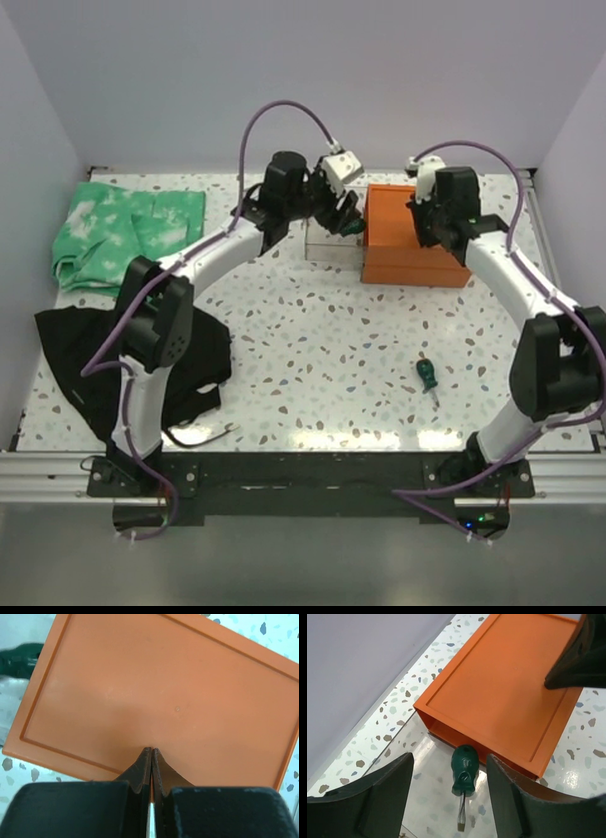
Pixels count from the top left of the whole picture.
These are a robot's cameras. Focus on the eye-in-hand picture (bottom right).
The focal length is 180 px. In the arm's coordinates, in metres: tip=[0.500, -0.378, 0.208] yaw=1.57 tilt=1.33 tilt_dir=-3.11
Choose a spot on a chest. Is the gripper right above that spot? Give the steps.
Chest: pixel (503, 693)
Spot straight below the gripper: (461, 778)
Offset right in the image ≈ 0.057 m
Offset up in the image ≈ 0.090 m
Image right, in the arm's axes = (cos(yaw), sin(yaw)) = (cos(1.57), sin(1.57)) = (0.001, 1.000)
Image up, in the arm's axes = (-sin(yaw), cos(yaw)) = (-1.000, 0.001)
Move = offset right × image right + offset up × image up = 0.057 × (0.001, 1.000) + 0.090 × (-1.000, 0.001) = (-0.090, 0.057) m
New position = tip + move = (0.500, -0.378) + (-0.090, 0.057) = (0.410, -0.321) m
Length of the move = √((-0.090)² + 0.057²) = 0.107 m
Lined up (within 0.02 m)? 0.107 ≥ 0.02, so no
